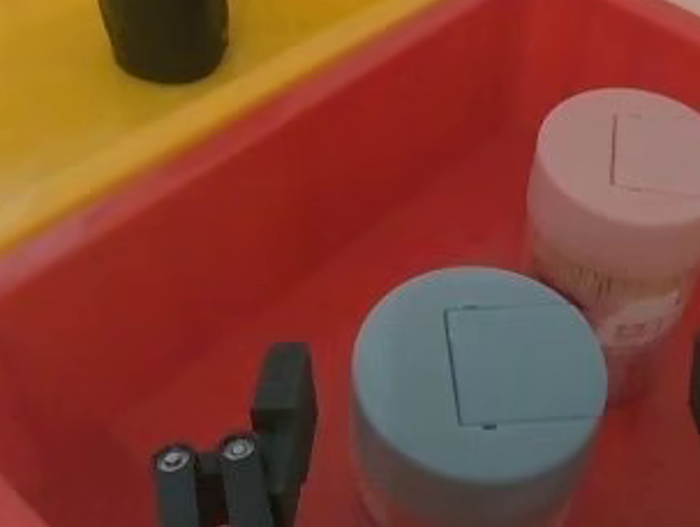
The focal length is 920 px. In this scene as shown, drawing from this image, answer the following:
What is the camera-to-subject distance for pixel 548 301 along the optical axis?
0.187 m

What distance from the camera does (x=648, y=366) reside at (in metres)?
0.257

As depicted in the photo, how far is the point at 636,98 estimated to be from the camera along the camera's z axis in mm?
232

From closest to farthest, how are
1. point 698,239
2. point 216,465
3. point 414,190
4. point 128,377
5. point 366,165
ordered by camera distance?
point 216,465
point 698,239
point 128,377
point 366,165
point 414,190

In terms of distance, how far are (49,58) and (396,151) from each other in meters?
0.161

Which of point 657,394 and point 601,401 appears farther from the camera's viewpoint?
point 657,394

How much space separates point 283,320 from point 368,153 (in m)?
0.057

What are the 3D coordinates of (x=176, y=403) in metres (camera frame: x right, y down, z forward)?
(-0.047, 0.038, 0.269)

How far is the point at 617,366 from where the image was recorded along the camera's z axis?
249mm

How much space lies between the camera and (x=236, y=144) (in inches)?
9.57

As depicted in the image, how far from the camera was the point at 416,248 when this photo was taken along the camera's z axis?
1.006 feet

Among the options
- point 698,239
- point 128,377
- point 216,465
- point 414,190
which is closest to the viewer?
point 216,465

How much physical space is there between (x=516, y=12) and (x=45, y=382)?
187 millimetres

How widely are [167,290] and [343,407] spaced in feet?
0.197

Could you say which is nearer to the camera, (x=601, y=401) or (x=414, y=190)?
(x=601, y=401)

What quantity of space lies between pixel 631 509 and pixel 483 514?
0.307 feet

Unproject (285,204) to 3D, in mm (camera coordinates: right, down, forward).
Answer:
(-18, -18, 269)

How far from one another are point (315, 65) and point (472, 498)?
141 mm

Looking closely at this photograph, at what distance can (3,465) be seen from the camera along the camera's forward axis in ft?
0.780

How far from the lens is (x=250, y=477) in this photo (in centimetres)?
14.9

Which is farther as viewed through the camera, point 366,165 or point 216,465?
point 366,165

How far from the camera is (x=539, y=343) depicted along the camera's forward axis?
7.10 inches

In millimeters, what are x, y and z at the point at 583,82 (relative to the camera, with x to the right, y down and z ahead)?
(82, -64, 311)
